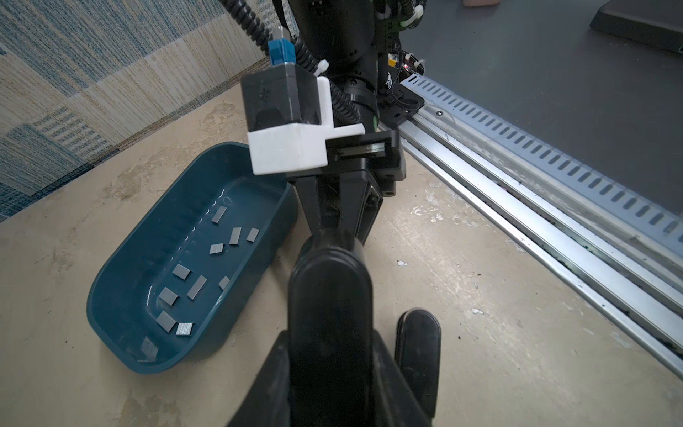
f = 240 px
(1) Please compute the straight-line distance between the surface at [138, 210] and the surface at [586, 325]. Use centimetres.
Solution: roughly 59.2cm
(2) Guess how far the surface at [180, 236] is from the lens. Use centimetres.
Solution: roughly 33.9cm
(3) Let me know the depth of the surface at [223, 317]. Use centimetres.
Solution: roughly 24.2cm
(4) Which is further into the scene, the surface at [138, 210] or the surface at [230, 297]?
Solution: the surface at [138, 210]
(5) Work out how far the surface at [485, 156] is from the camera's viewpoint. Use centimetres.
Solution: roughly 31.9cm
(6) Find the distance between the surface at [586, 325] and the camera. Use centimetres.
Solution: roughly 21.3cm
